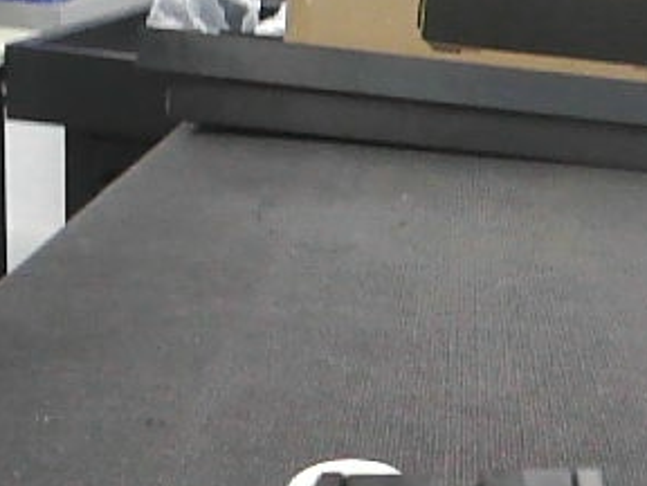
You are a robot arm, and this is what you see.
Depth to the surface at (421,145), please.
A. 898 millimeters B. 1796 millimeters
A. 898 millimeters

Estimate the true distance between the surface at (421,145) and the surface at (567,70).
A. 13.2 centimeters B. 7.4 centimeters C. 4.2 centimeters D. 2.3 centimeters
A. 13.2 centimeters

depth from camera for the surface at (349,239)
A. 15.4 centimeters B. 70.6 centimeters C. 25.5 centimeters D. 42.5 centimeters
B. 70.6 centimeters

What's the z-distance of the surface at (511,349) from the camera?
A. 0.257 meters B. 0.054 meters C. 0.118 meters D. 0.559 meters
D. 0.559 meters

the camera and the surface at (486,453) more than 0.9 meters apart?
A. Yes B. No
B. No

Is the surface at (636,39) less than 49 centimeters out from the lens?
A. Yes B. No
B. No

